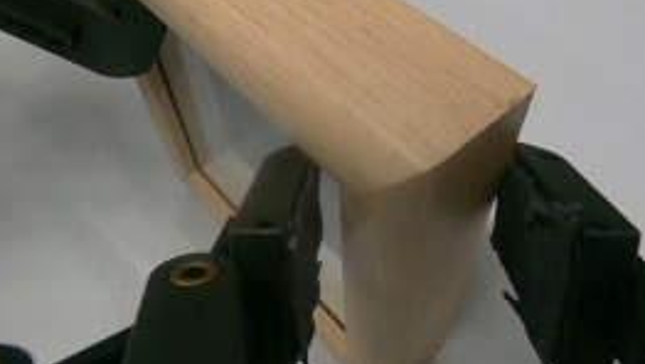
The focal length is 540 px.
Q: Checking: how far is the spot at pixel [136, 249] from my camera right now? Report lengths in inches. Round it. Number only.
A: 9
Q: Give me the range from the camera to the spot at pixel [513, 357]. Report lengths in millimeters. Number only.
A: 178
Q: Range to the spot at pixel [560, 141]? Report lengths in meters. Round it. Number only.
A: 0.23
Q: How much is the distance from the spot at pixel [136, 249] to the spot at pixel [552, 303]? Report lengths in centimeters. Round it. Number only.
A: 18
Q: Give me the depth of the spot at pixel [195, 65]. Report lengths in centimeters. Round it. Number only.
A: 14
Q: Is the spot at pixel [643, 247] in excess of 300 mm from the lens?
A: No
